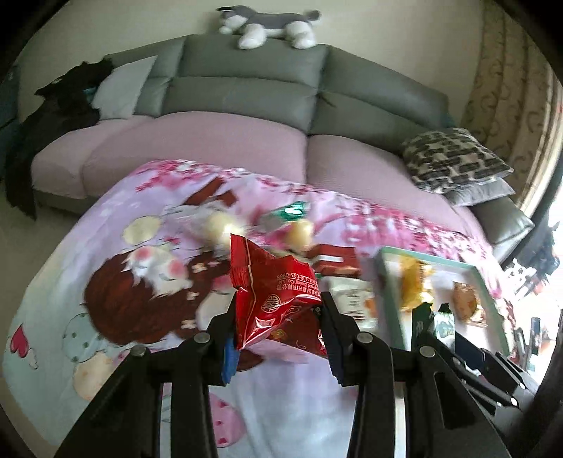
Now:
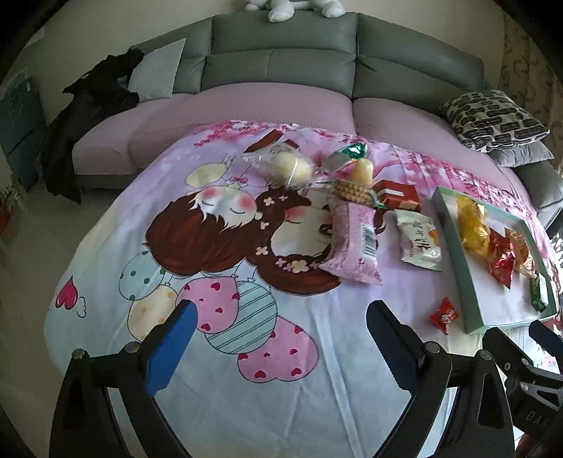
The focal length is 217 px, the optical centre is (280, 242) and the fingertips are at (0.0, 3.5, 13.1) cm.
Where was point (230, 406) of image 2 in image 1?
out of view
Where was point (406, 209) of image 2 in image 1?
[343, 275]
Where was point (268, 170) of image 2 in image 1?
[199, 234]
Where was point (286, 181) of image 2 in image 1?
[215, 247]
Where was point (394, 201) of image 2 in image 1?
[330, 268]
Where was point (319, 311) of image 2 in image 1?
[243, 387]
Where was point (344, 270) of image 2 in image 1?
[266, 349]
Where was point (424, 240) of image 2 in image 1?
[359, 311]
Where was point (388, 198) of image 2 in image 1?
[324, 266]
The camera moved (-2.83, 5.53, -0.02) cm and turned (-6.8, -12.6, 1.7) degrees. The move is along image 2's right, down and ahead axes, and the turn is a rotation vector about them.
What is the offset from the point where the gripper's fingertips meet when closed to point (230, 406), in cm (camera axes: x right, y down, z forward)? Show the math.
In image 1: out of view, so can't triangulate
Depth by eye ≈ 13.6 cm
Right of the camera ≈ -4.1 cm
Down from the camera ≈ 13.3 cm
Offset = (right, down, depth) − fingertips = (-4.1, 13.3, 13.6) − (0.0, 3.5, 13.1) = (-4.1, 9.8, 0.5) cm
If I closed now, would that point be between the fingertips? no
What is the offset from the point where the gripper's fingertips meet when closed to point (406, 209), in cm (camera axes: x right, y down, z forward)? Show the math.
In image 1: (343, 275)
Lens distortion: too large to triangulate
Depth by eye ≈ 26.8 cm
Right of the camera ≈ 17.9 cm
Down from the camera ≈ -4.7 cm
Offset = (right, down, depth) − fingertips = (17.9, -4.7, 26.8) − (0.0, 3.5, 13.1) = (17.9, -8.2, 13.7) cm
If I closed now, would that point be between the fingertips? no
